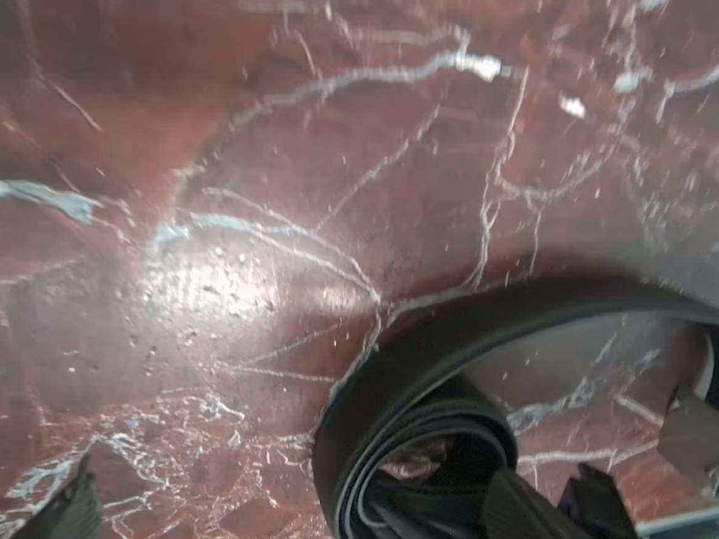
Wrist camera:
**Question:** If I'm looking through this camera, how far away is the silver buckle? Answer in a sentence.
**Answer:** That's 13.0 inches.

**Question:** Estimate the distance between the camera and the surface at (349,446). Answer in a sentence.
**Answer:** Its depth is about 7.7 inches.

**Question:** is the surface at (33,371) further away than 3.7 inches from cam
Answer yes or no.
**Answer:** Yes

